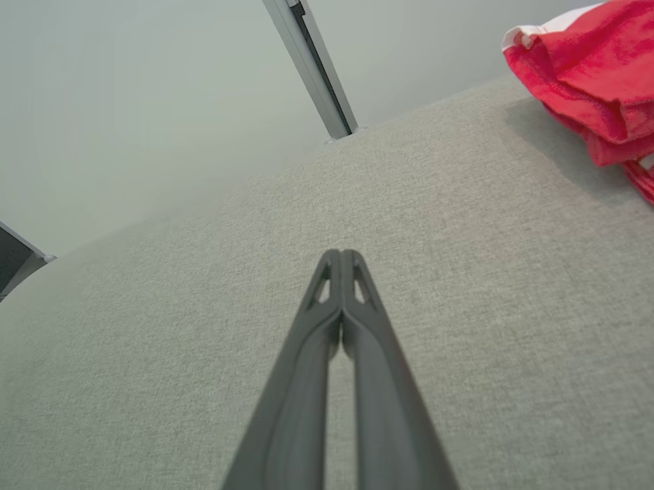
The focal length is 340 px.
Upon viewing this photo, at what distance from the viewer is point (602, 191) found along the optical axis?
0.19 m

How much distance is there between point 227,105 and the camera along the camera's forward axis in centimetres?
68.3

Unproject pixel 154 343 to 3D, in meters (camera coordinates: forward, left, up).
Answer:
(0.269, 0.136, -0.078)

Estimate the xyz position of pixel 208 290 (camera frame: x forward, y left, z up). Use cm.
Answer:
(28.5, 9.9, -3.8)

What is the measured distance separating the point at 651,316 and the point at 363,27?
0.60m

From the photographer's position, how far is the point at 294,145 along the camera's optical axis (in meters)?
0.73

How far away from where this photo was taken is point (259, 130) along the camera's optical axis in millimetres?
712

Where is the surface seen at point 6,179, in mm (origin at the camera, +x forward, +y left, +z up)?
(861, 820, 168)

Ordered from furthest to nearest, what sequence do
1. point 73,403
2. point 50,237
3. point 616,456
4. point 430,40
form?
point 50,237
point 430,40
point 73,403
point 616,456

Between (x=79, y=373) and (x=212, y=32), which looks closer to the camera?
(x=79, y=373)

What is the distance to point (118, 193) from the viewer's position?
0.86m

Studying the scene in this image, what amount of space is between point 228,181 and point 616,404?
79.2 cm

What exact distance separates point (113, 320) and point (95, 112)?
60.6 centimetres

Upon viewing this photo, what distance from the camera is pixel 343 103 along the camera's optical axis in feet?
2.18

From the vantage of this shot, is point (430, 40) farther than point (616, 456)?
Yes

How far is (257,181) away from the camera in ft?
1.40

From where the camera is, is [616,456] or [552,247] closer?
[616,456]

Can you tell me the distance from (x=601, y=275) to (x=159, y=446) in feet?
0.87

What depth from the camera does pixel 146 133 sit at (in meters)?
0.74

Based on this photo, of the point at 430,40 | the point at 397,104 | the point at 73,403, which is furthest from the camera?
the point at 397,104

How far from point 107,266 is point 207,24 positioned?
45.2 centimetres

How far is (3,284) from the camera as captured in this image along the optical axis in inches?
66.62

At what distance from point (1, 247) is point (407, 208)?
7.519 ft
